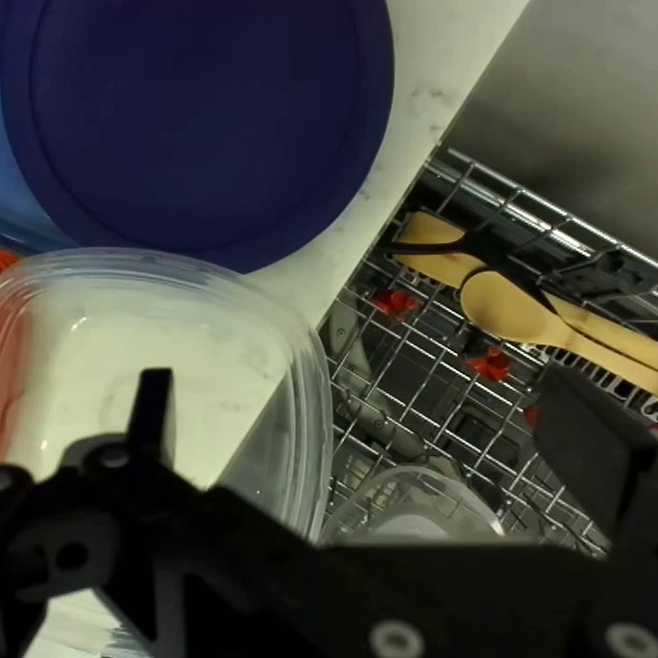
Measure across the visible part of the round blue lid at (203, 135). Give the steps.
Real span ≈ 18.2 cm
Endpoints: (8, 135), (383, 135)
Span in pixels = 383 − 8 = 375 px
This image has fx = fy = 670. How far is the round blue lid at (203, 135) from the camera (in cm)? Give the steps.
Depth = focal length × real span / span in pixels = 670 × 18.2 / 375 = 32.5 cm
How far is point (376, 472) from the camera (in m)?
0.683
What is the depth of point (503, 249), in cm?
64.0
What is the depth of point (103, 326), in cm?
34.8
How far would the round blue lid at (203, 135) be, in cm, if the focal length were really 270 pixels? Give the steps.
Depth = focal length × real span / span in pixels = 270 × 18.2 / 375 = 13.1 cm
